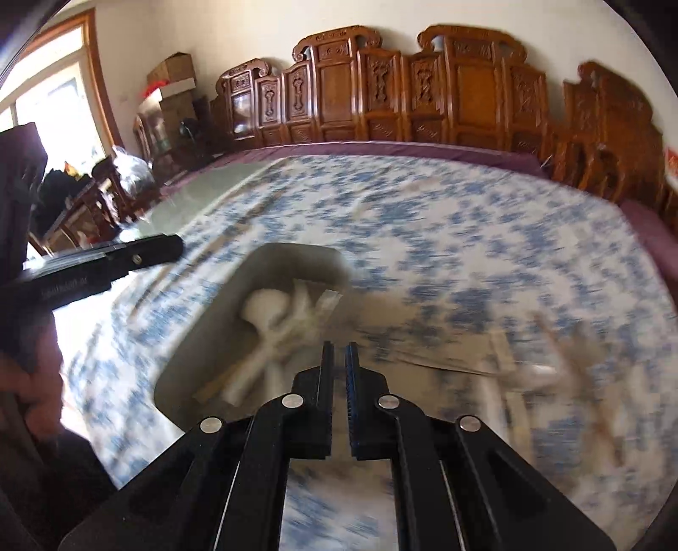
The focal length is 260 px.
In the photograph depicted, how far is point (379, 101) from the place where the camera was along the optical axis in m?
1.038

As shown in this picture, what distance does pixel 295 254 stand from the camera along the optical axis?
28.3cm

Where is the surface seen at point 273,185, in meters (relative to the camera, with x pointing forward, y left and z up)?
(0.572, 0.150, 0.239)

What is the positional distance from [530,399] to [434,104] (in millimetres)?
1245

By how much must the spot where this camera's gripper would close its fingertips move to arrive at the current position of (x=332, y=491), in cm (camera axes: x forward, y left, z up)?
(1.9, 0.5, -11.3)

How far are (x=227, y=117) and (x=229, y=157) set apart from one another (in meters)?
0.367

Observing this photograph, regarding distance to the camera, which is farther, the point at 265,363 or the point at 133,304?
the point at 133,304

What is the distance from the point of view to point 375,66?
3.080ft

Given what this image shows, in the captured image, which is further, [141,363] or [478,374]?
[141,363]

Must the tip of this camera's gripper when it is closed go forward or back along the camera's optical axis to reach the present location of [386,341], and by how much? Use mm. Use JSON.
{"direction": "forward", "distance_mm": 107}

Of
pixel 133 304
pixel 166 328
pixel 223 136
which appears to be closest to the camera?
pixel 166 328

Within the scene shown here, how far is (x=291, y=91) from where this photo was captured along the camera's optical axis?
1188 millimetres

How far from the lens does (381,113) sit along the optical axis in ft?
3.509

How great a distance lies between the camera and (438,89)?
34.66 inches

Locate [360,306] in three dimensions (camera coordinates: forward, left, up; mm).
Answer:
(271, -24, -21)

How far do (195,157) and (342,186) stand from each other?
1600 millimetres

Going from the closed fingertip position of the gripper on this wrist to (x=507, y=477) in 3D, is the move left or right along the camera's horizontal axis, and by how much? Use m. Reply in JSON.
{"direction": "right", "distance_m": 0.044}

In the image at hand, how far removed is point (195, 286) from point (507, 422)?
1.331 ft

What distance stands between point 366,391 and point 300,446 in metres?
0.031

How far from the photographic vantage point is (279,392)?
0.211 meters

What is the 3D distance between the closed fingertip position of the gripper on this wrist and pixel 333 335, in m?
0.121

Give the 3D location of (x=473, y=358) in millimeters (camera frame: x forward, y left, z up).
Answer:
(206, -122, -65)

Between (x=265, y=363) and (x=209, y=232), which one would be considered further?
(x=209, y=232)

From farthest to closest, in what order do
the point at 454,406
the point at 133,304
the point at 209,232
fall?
the point at 209,232 > the point at 133,304 > the point at 454,406

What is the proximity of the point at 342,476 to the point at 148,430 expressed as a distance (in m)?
0.205

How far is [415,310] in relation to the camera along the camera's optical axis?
256 mm

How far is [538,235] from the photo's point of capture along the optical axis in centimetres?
30.9
